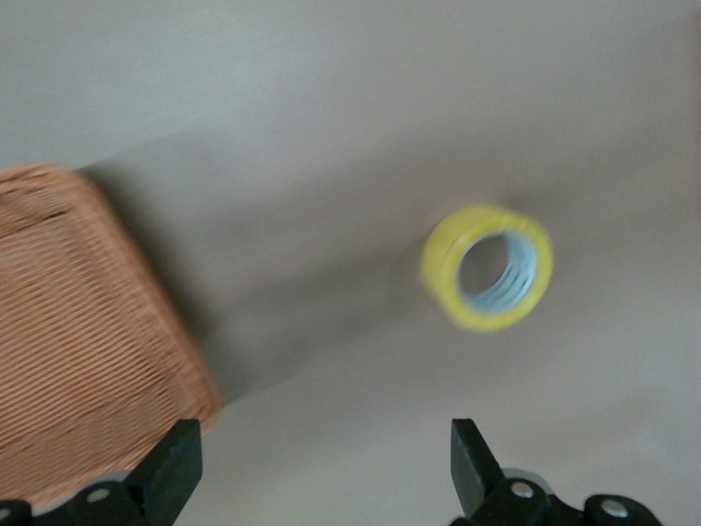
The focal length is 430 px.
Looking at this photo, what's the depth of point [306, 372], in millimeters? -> 422 mm.
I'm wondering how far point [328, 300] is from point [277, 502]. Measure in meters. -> 0.239 m.
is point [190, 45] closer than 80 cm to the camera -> Yes.
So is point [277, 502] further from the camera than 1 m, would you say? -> No.
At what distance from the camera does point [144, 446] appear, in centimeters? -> 35.7 cm.
